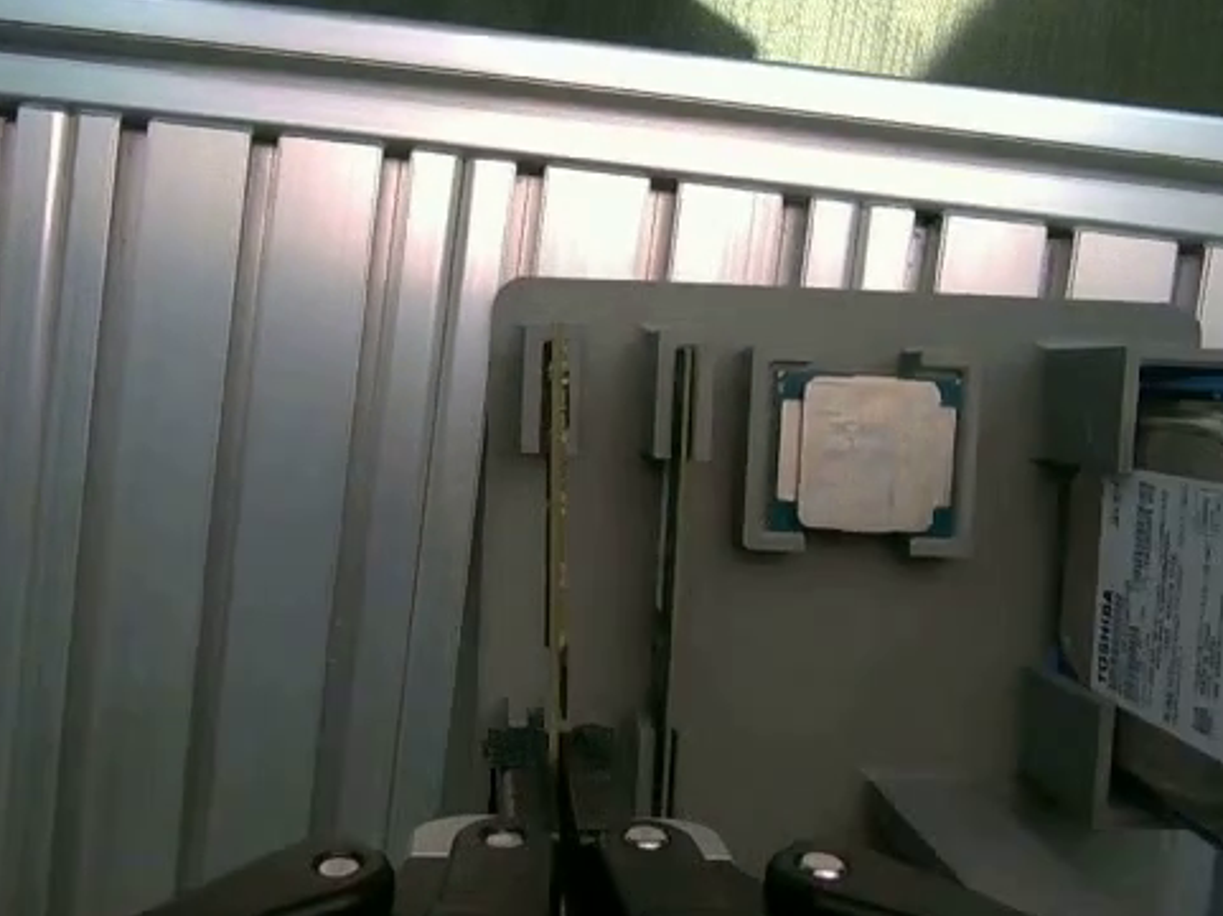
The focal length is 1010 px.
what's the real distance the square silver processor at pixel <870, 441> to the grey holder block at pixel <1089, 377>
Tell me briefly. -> Around 5.9 centimetres.
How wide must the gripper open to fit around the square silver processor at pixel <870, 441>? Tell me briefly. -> Probably around 4.9 centimetres.
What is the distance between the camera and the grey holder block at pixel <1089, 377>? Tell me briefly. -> Close to 26.9 centimetres.
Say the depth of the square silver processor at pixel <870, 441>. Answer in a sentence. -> It's roughly 27.9 centimetres from the lens.
